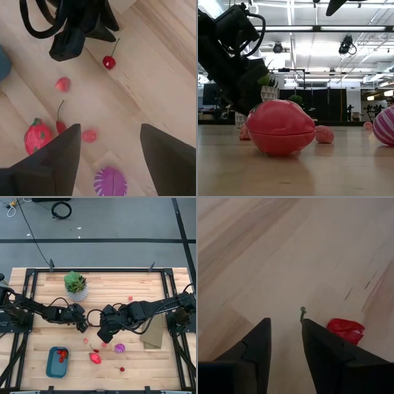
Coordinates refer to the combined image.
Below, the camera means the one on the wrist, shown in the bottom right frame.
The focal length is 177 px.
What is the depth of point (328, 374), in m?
0.069
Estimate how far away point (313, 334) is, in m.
0.084
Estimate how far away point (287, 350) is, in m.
0.127
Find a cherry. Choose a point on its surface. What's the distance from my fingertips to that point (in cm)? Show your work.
Where the fingertips would meet: at (286, 328), depth ≈ 11.0 cm
Cherry: at (345, 330), depth ≈ 12.6 cm
Forward = object depth - fingertip depth = 12.6 - 11.0 = 1.6 cm
Right of the fingertips ≈ 4.4 cm
Down from the fingertips ≈ 0.4 cm
Distance = sqrt(forward^2 + right^2 + down^2) = sqrt(1.6^2 + 4.4^2 + 0.4^2) = 4.7 cm
